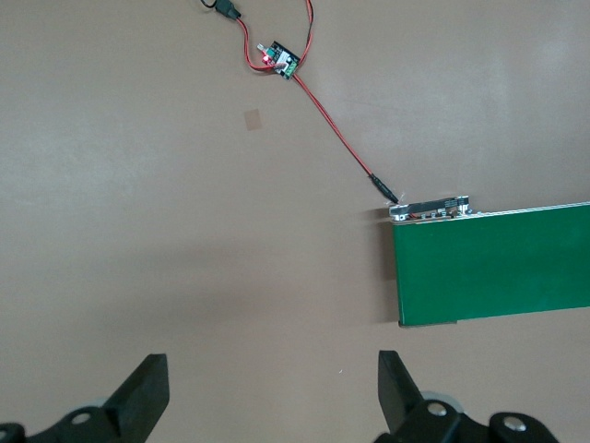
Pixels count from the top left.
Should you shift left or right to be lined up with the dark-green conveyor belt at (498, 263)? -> right
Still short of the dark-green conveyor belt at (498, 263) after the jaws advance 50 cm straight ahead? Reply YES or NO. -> NO
